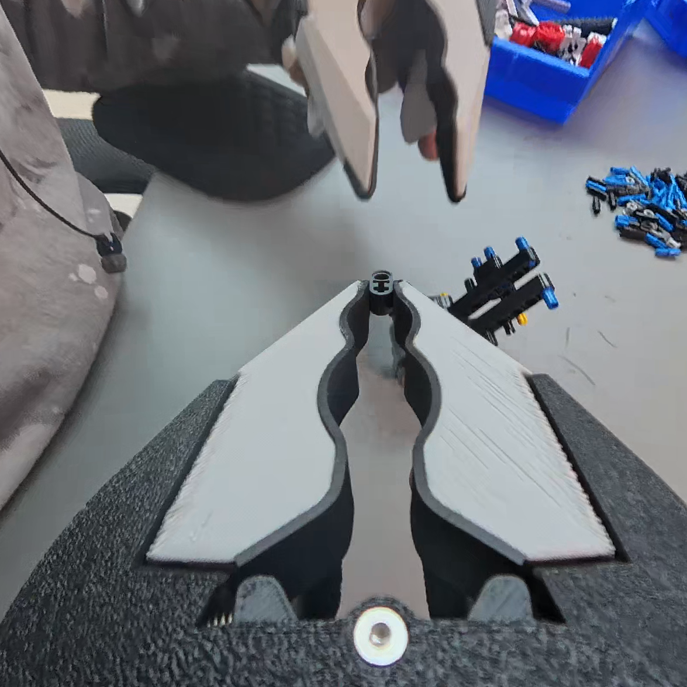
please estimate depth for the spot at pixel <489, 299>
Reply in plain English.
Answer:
From where the picture was taken, the spot at pixel <489, 299> is about 21.6 cm away.
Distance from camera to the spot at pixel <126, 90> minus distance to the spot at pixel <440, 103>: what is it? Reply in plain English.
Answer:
In this image, the spot at pixel <126, 90> is behind the spot at pixel <440, 103> by roughly 19.4 cm.
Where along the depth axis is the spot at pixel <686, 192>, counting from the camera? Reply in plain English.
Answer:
The spot at pixel <686, 192> lies at roughly 34.9 cm from the camera.
